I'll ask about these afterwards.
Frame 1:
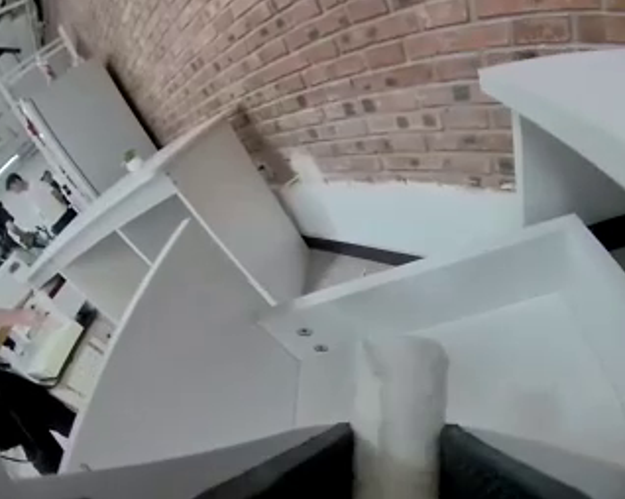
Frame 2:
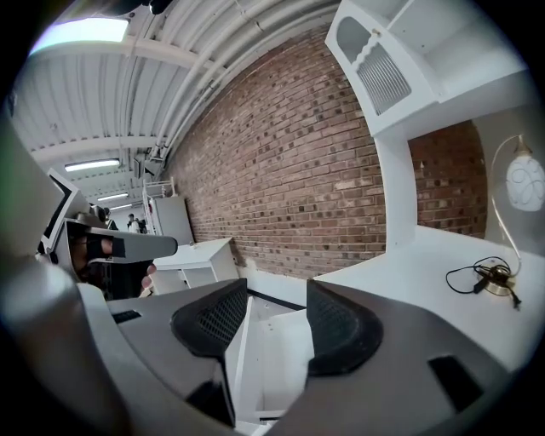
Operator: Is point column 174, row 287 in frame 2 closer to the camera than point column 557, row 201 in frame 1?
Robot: No.
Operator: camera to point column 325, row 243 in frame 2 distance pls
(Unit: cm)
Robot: 86 cm.
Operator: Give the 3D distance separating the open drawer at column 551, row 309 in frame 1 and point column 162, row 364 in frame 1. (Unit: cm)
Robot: 30 cm.
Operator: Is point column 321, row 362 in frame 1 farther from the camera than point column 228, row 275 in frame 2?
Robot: No.
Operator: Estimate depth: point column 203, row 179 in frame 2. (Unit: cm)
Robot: 159 cm.
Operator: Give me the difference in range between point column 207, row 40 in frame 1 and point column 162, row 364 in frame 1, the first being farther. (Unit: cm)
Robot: 85 cm.
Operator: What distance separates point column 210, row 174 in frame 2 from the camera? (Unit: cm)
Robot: 147 cm.
